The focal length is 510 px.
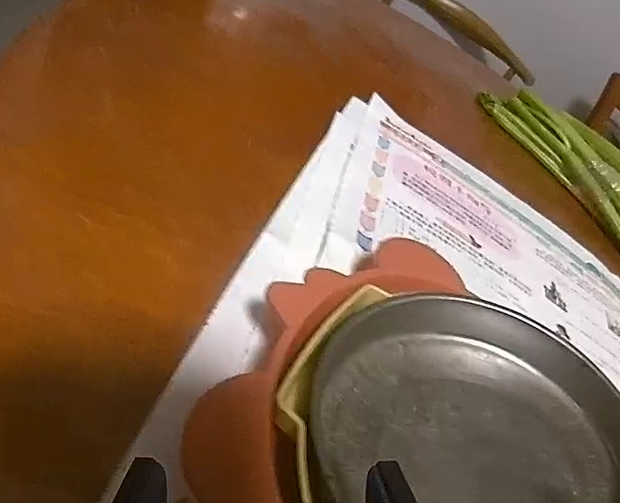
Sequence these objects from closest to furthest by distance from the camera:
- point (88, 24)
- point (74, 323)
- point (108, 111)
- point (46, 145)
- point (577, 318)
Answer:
point (74, 323) → point (46, 145) → point (108, 111) → point (88, 24) → point (577, 318)

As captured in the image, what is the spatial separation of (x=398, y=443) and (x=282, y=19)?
1.309 feet

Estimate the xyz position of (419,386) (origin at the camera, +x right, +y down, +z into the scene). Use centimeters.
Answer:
(3.8, 4.5, 16.6)

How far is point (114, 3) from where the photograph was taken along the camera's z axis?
32.5 centimetres

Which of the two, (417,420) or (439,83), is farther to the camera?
(439,83)

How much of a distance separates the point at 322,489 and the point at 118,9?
0.341m

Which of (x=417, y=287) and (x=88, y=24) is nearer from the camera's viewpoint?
(x=417, y=287)

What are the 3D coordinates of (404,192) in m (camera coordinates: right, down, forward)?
(0.058, -0.037, 0.311)

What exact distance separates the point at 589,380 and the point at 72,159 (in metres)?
0.236

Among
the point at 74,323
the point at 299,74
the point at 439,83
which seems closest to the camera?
the point at 74,323

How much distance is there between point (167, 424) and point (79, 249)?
0.245 feet

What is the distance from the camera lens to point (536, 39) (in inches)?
51.05

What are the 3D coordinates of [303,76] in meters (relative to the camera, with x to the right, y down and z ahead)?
(-0.003, -0.131, 0.364)

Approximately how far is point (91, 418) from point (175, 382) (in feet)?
0.102

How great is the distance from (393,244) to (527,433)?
0.097 m

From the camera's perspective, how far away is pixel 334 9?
54.1cm

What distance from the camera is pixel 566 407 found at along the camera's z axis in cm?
17.9

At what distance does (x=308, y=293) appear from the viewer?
0.579 feet

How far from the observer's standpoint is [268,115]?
0.299 metres

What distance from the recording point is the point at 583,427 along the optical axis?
0.568ft

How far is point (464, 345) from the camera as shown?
18.4cm

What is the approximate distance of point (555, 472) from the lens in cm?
15.7

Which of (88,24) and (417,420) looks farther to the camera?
(88,24)
